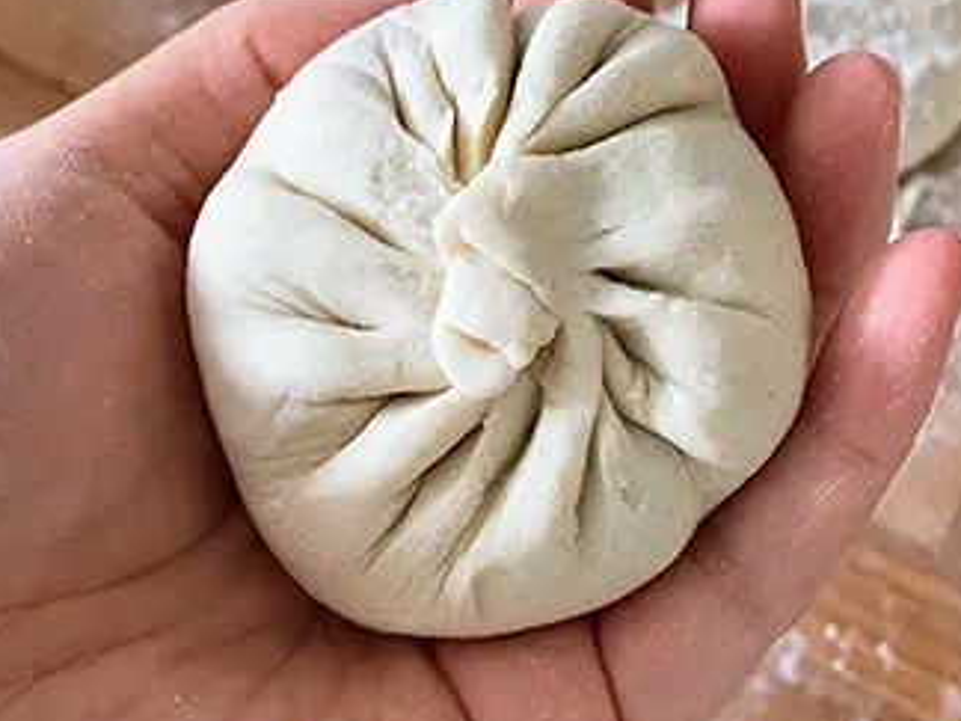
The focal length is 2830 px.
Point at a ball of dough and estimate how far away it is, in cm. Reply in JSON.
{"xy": [496, 313], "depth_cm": 29.8}
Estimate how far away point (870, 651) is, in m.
0.377
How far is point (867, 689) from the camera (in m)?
0.375
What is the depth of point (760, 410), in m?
0.308
